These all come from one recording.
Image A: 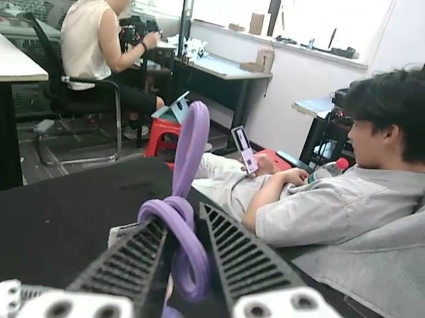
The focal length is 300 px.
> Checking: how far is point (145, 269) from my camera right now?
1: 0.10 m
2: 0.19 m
1: 0.10 m
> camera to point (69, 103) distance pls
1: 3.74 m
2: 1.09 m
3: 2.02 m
3: 2.02 m
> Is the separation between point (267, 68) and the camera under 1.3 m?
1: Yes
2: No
2: No
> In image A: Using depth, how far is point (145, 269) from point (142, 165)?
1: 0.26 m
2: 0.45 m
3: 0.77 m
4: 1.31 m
3: 0.77 m
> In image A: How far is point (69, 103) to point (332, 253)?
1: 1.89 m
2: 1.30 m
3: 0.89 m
1: 1.89 m
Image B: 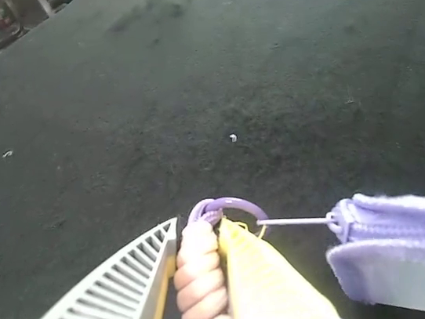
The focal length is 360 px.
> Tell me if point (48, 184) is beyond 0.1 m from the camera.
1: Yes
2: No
1: Yes
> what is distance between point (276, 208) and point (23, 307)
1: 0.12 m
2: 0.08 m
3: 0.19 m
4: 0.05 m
3: 0.19 m
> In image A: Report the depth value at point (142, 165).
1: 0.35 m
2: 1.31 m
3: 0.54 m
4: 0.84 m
4: 0.84 m
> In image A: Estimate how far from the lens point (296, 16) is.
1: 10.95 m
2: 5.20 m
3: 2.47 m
3: 2.47 m
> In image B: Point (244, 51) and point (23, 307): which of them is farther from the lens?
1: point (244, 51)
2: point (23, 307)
1: point (244, 51)
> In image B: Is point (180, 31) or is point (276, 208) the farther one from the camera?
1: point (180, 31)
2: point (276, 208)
1: point (180, 31)
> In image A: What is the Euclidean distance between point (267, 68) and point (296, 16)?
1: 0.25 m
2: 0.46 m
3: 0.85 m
2: 0.46 m
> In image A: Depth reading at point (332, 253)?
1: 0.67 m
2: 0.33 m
1: 0.67 m
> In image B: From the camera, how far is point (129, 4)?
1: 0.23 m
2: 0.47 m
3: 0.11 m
2: 0.47 m
